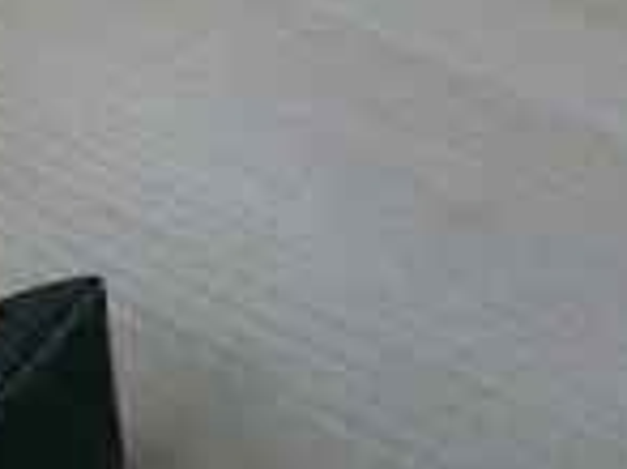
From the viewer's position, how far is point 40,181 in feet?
0.410

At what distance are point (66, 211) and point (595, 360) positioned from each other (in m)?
0.068

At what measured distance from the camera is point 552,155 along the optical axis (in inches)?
4.68

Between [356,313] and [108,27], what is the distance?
0.058 metres

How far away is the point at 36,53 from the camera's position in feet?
0.446

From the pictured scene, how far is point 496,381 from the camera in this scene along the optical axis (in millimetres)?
105

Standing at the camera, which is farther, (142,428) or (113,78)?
(113,78)

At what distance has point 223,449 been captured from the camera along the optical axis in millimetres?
105

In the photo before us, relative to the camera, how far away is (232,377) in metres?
0.109

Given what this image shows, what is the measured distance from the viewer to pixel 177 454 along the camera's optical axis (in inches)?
4.14

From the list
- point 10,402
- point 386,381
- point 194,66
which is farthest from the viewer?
point 194,66

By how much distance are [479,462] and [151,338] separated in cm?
4.1

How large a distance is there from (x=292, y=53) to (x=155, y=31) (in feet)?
0.065

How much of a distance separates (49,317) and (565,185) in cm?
6.7

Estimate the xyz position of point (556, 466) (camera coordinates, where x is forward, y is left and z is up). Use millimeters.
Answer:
(99, -27, -26)

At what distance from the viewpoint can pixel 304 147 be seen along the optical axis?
0.124 metres

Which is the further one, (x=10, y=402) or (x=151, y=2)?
(x=151, y=2)

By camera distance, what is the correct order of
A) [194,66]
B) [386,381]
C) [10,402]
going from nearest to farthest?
1. [10,402]
2. [386,381]
3. [194,66]

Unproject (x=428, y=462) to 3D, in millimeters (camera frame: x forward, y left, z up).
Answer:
(101, -13, -25)

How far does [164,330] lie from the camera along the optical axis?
0.113 m

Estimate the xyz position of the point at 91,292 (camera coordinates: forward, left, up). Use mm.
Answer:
(85, 19, -5)

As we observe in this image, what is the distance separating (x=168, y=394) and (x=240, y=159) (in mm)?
33

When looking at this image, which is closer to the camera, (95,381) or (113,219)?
(95,381)
